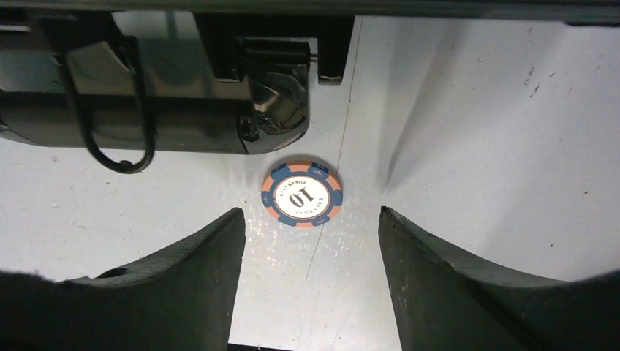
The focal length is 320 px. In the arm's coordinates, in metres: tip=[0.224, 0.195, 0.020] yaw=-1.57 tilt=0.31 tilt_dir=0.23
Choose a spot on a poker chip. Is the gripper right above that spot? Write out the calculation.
Poker chip: at (302, 189)
Where the gripper would land: (313, 199)
Offset right in the picture: about -0.005 m
Offset up in the picture: about 0.006 m
Picture right, in the arm's axes = (cos(yaw), sin(yaw)) = (cos(-1.57), sin(-1.57)) = (0.001, -1.000)
Picture up, in the arm's axes = (-sin(yaw), cos(yaw)) = (1.000, 0.001)
Move = offset right * picture right + offset up * picture up = -0.005 * (0.001, -1.000) + 0.006 * (1.000, 0.001) = (0.006, 0.005) m
Goal = tip + move = (0.224, 0.195) + (0.006, 0.005) = (0.230, 0.200) m
Distance to move = sqrt(0.006^2 + 0.005^2) = 0.008 m
Lined up (within 0.02 m)? 0.008 < 0.02, so yes
